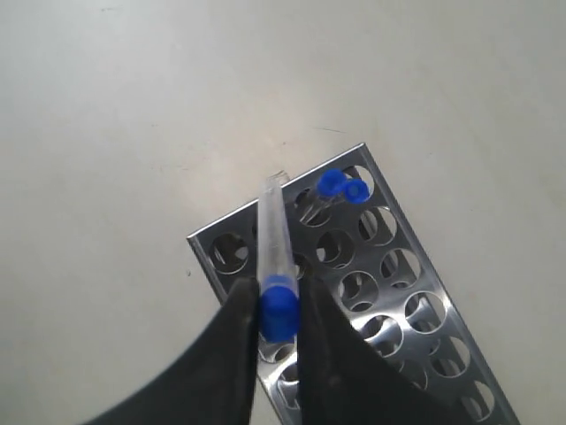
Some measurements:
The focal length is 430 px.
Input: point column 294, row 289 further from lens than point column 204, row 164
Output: no
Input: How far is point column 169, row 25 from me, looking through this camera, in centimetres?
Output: 32.1cm
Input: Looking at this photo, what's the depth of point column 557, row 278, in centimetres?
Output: 32.3cm
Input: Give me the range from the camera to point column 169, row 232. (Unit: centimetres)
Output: 30.8cm
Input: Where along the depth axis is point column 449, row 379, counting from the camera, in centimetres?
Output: 22.8cm
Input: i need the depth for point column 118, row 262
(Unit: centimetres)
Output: 30.5cm
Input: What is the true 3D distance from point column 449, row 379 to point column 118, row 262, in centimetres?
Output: 22.0cm
